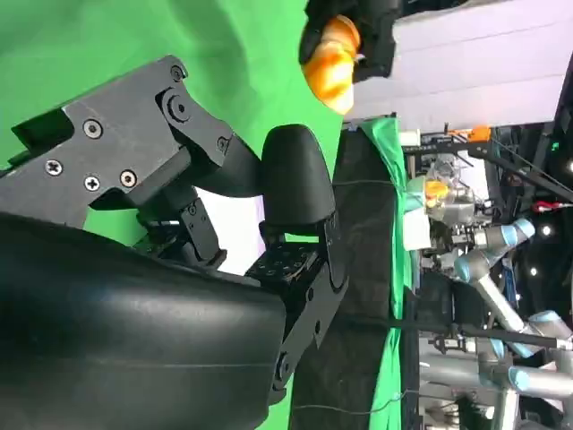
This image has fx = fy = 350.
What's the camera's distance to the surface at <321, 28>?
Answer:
~32.9 cm
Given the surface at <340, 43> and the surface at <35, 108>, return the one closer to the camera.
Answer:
the surface at <35, 108>
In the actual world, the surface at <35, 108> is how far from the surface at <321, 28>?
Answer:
~25.0 cm
